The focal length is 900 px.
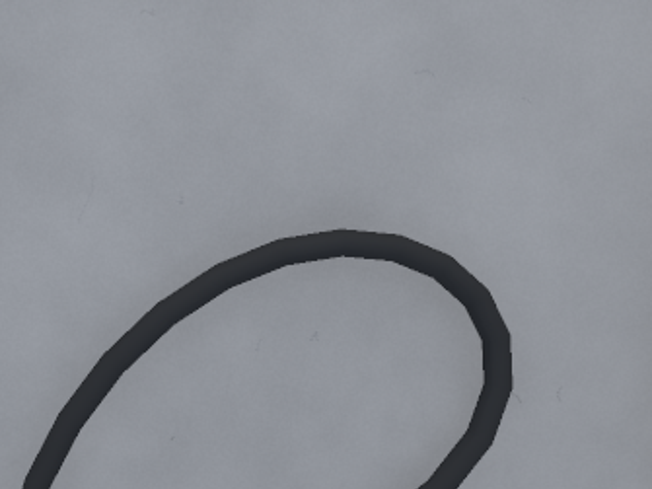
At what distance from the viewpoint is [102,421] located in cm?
21.7

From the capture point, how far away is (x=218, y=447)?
0.736 ft

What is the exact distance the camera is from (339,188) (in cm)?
22.7

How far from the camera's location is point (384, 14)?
0.226m

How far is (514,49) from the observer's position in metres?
0.234
